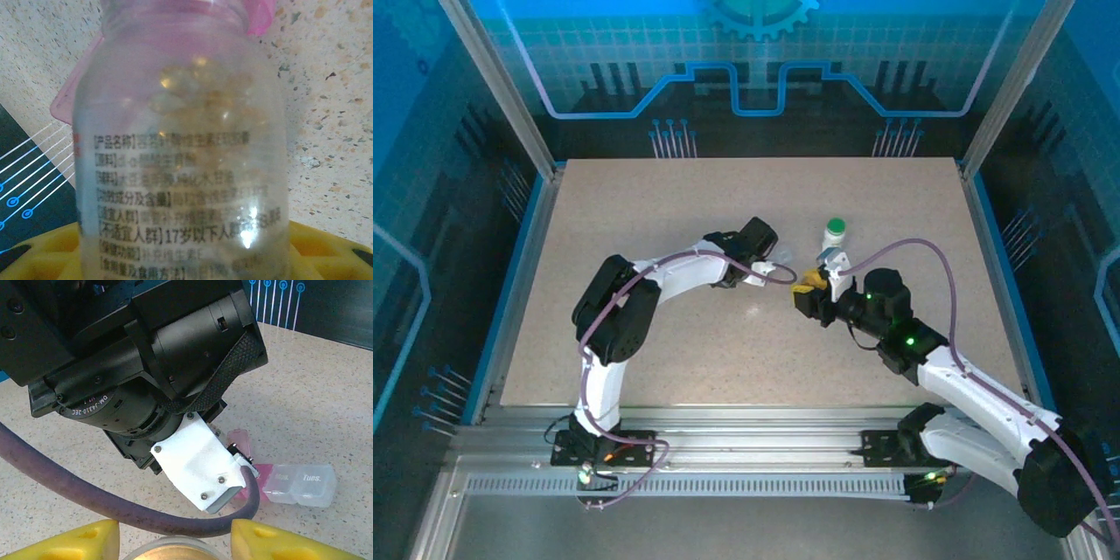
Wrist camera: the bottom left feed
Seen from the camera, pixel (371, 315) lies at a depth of 504 mm.
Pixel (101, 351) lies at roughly 154 mm from the camera.
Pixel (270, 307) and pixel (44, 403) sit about 584 mm from each other.
